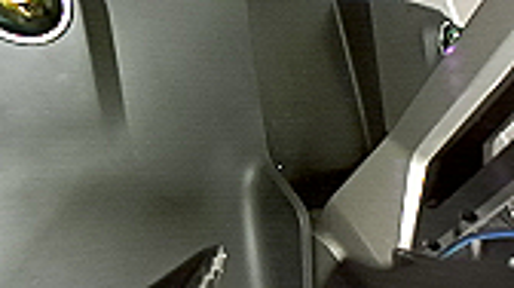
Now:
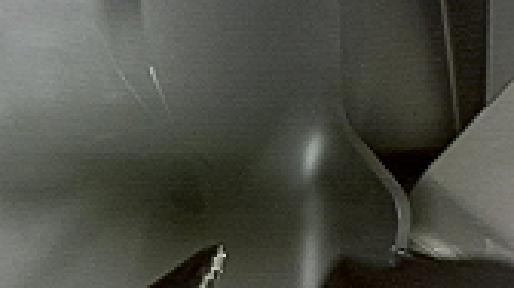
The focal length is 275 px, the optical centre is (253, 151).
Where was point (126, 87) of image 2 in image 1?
[122, 163]
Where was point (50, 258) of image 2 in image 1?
[86, 271]
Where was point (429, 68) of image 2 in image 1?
[342, 106]
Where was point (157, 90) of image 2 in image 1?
[141, 162]
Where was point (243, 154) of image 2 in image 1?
[200, 193]
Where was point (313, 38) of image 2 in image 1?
[241, 110]
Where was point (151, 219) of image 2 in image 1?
[144, 241]
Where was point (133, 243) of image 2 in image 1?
[134, 257]
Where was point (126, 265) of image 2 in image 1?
[131, 271]
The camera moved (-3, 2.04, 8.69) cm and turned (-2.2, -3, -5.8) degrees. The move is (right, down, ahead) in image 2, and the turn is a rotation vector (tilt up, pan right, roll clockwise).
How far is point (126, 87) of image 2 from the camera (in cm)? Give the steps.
Same point in image 1: (122, 163)
Lens distortion: small
With the camera's turn undone = (122, 163) rotated by (2.2, 3, 5.8) degrees = (139, 140)
Parallax in y = 140 - 87 = 53 px
Pixels from centre = 140 - 151 = -11 px
Depth = (focal length · move down - pixels from centre · move ahead) / parallax = (275 · 2.04 - (-11) · 8.69) / 53 = (561 - (-95.59)) / 53 = 656.59 / 53 = 12.4 cm
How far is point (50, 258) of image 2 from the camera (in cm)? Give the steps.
Same point in image 1: (86, 271)
Lens distortion: small
With the camera's turn undone = (86, 271) rotated by (2.2, 3, 5.8) degrees = (97, 239)
Parallax in x = 97 - 50 = 47 px
Pixels from centre = 97 - 253 = -156 px
Depth = (focal length · move right - pixels from centre · move ahead) / parallax = (275 · (-3) - (-156) · 8.69) / 47 = (-825 - (-1355.64)) / 47 = 530.64 / 47 = 11.3 cm
